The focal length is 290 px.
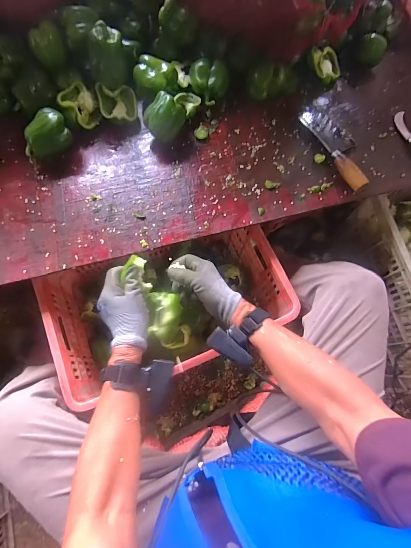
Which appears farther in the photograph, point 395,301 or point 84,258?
point 395,301

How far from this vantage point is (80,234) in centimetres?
56.8

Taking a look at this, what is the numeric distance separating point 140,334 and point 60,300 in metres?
0.37

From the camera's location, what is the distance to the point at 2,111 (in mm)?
644

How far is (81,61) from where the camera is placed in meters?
0.67

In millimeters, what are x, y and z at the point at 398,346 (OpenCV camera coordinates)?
(494, 187, 744)

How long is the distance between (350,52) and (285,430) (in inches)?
35.96

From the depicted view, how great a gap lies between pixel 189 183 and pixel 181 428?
2.108 ft

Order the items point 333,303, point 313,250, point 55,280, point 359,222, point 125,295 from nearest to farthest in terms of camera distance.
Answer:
point 125,295 < point 333,303 < point 55,280 < point 359,222 < point 313,250

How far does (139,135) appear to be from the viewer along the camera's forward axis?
26.33 inches

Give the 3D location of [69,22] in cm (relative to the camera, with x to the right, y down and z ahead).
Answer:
(-28.5, -52.4, 60.3)

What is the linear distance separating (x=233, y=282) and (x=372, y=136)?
0.48 m

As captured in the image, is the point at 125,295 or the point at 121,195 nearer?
the point at 125,295

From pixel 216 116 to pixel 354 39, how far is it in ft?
1.40

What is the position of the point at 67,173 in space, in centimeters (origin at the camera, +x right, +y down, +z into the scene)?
(-30.2, -21.9, 62.1)

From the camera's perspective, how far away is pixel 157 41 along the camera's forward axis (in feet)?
2.27

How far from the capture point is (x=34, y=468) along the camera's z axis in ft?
1.21

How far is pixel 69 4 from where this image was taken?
0.63 meters

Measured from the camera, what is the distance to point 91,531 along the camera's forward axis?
0.28 metres

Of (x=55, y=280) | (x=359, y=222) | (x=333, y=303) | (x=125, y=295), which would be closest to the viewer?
(x=125, y=295)

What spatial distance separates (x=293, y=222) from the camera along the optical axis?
3.147 ft

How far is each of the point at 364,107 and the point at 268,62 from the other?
271 millimetres

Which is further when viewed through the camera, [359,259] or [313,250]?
[313,250]
